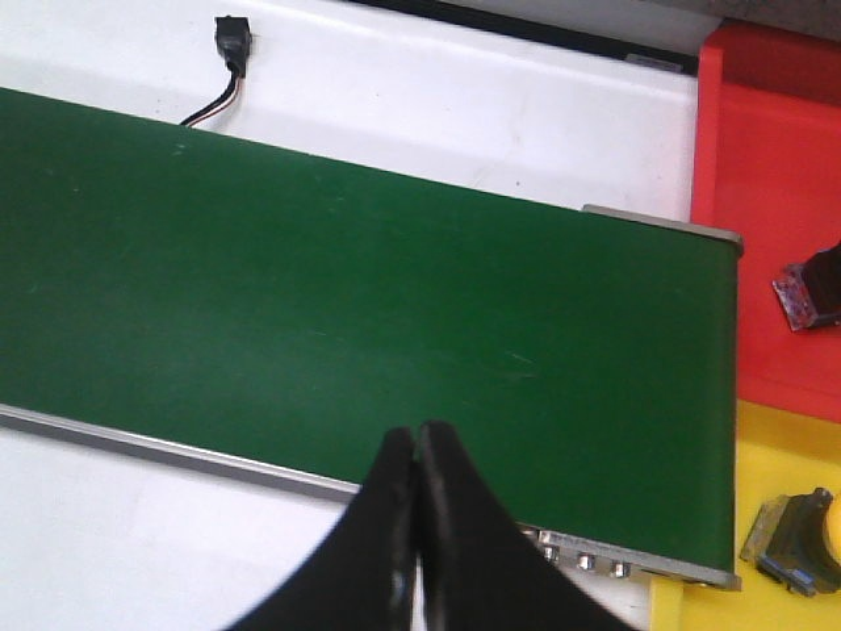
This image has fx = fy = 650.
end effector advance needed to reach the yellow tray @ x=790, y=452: 19 centimeters
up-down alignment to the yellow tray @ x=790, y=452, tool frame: 12 centimeters down
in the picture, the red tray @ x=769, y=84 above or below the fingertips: above
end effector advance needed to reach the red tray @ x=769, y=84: 36 centimeters
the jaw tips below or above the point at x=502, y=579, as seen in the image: above
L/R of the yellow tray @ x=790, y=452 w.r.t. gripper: right
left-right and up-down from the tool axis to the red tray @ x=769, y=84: 23 centimeters right; 5 centimeters up
